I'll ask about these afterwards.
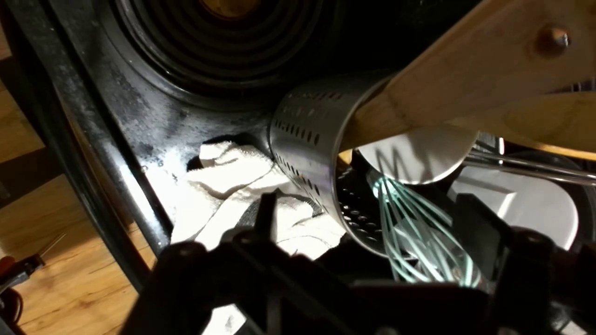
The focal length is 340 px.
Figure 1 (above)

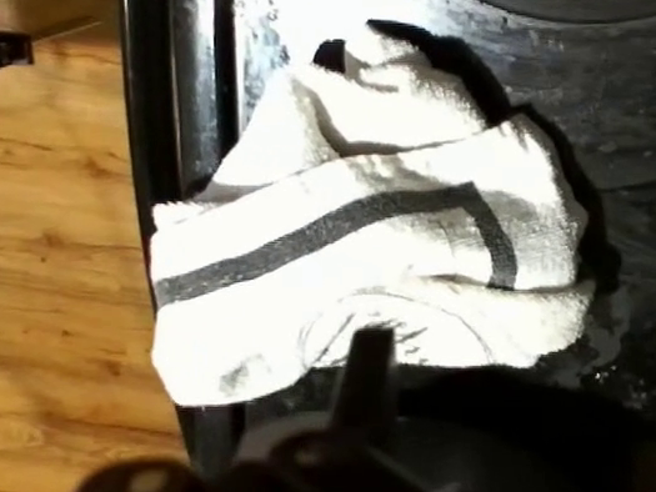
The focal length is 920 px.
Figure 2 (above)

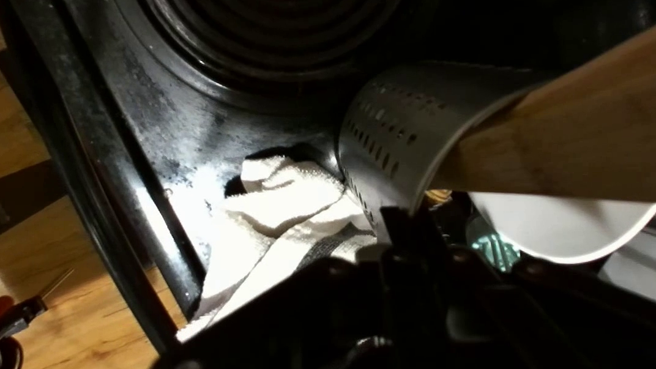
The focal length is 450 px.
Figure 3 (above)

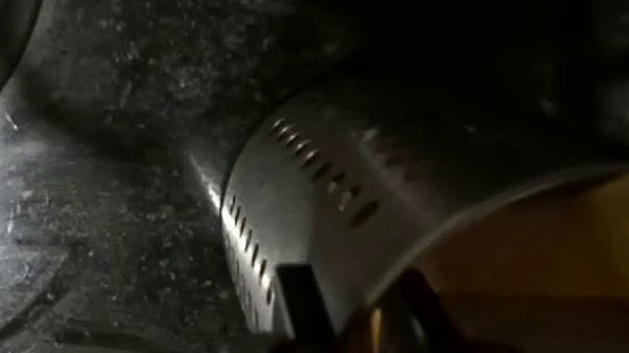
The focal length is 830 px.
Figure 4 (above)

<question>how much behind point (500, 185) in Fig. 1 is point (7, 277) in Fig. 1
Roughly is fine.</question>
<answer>approx. 269 mm</answer>
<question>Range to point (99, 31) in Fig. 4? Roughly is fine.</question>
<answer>approx. 306 mm</answer>
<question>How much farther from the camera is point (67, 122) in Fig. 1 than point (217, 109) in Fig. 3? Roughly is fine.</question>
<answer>68 mm</answer>
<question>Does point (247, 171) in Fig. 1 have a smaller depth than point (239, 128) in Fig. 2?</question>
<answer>yes</answer>
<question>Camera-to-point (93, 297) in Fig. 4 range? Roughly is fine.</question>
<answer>approx. 327 mm</answer>
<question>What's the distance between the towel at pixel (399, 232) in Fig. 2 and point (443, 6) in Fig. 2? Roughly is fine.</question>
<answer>approx. 105 mm</answer>
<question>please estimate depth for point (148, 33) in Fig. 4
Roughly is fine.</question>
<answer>approx. 310 mm</answer>
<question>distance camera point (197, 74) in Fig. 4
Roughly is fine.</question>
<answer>approx. 318 mm</answer>
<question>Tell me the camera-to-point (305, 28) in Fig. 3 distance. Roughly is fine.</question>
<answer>approx. 305 mm</answer>
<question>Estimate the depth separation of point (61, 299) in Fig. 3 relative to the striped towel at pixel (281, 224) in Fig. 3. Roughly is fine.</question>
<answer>approx. 927 mm</answer>
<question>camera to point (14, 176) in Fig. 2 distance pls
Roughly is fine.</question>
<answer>approx. 1648 mm</answer>
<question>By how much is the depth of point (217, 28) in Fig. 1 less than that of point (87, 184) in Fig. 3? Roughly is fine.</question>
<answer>63 mm</answer>
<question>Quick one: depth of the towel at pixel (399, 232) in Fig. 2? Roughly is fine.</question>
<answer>approx. 371 mm</answer>
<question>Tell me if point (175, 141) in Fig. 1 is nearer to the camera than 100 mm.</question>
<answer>no</answer>
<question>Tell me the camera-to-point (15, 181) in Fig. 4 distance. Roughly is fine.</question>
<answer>approx. 310 mm</answer>
